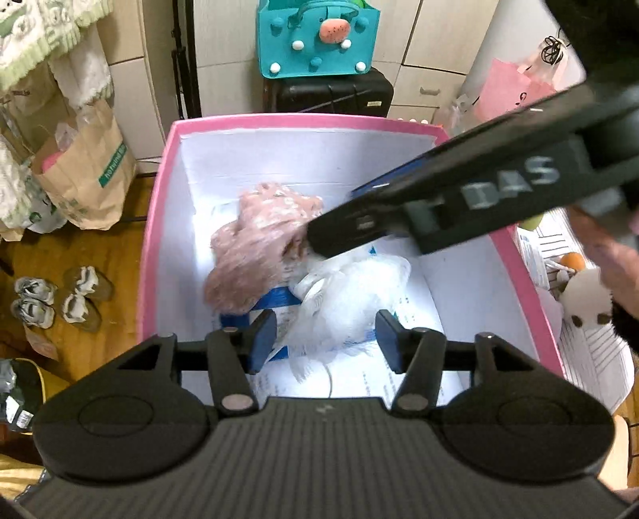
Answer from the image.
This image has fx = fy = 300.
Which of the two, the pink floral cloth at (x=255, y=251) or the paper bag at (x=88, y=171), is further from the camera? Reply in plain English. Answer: The paper bag is further away.
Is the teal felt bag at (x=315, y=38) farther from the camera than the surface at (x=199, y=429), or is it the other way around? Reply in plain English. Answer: I think the teal felt bag at (x=315, y=38).
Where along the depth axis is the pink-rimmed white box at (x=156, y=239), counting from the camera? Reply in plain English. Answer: Roughly 0.130 m from the viewpoint.
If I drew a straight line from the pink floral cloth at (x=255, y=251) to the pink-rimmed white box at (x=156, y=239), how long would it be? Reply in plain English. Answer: Approximately 0.056 m.
